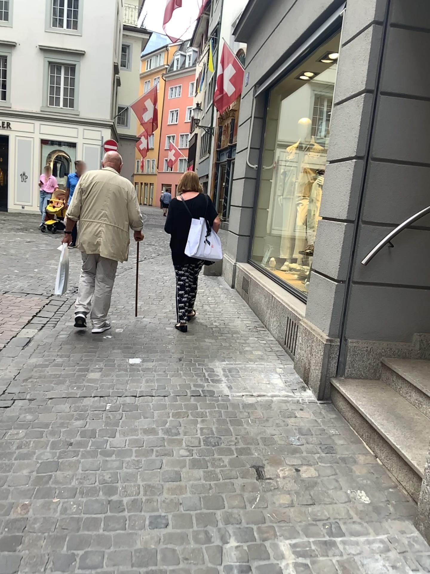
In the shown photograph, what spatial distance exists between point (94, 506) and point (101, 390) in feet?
3.90

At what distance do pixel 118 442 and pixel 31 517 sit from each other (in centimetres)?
67

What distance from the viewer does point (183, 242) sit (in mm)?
4492

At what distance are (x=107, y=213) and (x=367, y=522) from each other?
3.16m

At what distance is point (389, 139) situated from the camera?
3061 mm

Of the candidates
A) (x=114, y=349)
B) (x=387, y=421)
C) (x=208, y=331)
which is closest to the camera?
(x=387, y=421)

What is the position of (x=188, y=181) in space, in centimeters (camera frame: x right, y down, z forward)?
(-25, -94, 453)

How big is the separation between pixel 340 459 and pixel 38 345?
8.59ft

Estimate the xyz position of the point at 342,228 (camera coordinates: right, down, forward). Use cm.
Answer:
(86, -35, 319)

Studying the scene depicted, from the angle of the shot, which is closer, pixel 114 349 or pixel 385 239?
pixel 385 239

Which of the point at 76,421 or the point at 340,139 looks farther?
the point at 340,139

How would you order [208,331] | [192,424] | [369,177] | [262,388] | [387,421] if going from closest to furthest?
[387,421], [192,424], [369,177], [262,388], [208,331]

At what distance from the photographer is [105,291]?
4.49 metres

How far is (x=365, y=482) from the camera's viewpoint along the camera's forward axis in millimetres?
2373

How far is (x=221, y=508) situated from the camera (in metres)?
2.12

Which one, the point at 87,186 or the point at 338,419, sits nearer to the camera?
the point at 338,419

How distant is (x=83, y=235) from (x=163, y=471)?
249cm

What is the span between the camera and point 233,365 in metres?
3.83

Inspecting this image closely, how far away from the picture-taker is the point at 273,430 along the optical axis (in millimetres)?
2834

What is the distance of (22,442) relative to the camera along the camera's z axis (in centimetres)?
254

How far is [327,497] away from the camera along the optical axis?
2240mm

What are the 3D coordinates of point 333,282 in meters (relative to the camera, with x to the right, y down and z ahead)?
(0.83, 0.01, 3.31)

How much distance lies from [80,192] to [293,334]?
87.2 inches
